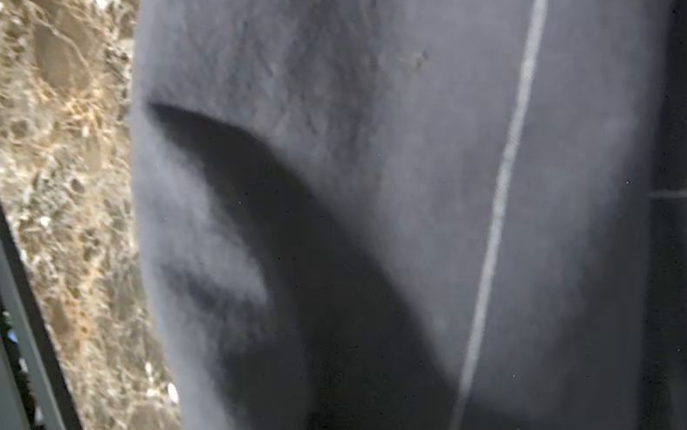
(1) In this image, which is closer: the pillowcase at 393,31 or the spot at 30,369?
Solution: The pillowcase at 393,31.
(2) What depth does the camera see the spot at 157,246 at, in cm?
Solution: 8.0 centimeters.
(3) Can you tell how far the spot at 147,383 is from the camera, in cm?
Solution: 19.5 centimeters.
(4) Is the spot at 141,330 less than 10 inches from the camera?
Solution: Yes.
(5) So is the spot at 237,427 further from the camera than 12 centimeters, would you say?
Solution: No.
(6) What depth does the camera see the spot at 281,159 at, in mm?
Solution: 87 millimeters.
